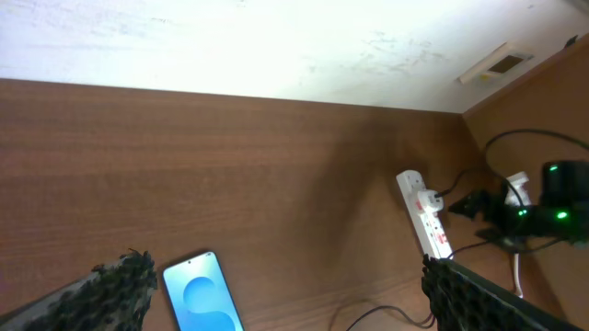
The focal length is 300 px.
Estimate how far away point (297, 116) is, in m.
0.63
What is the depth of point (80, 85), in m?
0.45
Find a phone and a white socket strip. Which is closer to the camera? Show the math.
Phone: pixel (205, 312), depth ≈ 39.3 cm
White socket strip: pixel (434, 243), depth ≈ 62.1 cm
Depths: 39.3 < 62.1
Closer: phone
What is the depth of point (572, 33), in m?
0.68
